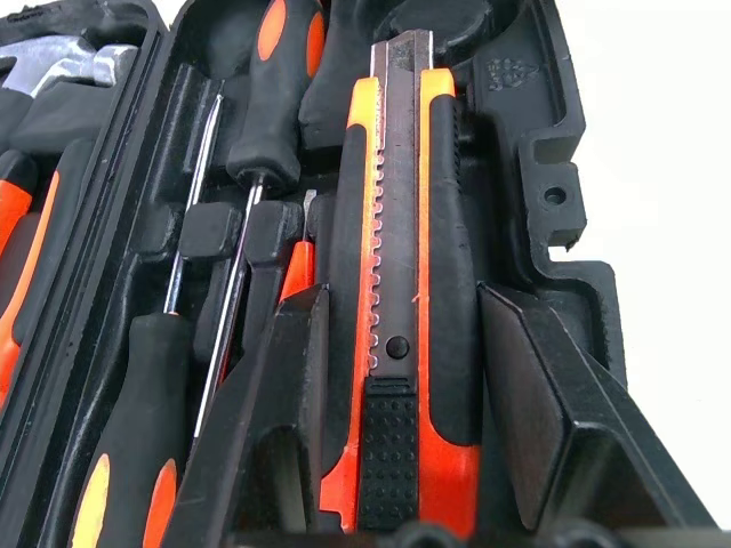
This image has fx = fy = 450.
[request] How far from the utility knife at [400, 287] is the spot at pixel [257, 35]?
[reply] 5.1 inches
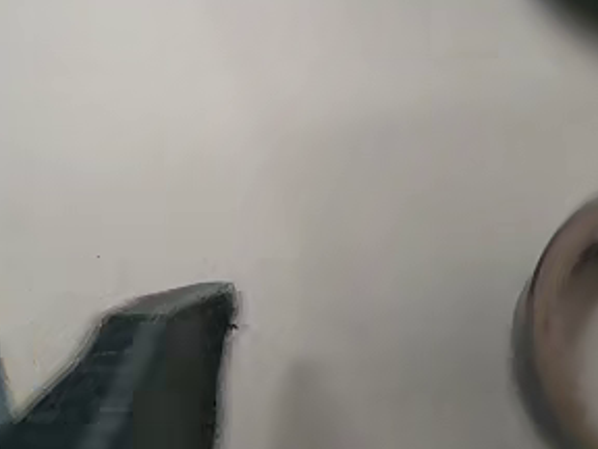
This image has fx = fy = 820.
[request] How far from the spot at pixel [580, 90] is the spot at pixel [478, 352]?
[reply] 2.0 inches
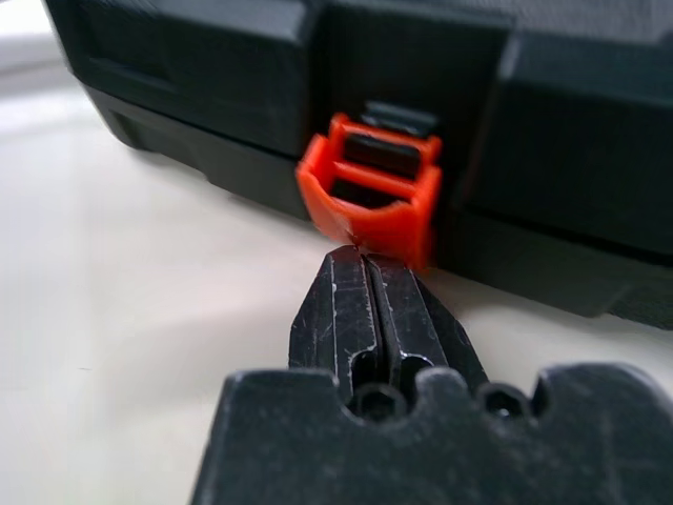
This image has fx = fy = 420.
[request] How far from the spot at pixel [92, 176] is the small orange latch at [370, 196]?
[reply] 4.1 inches
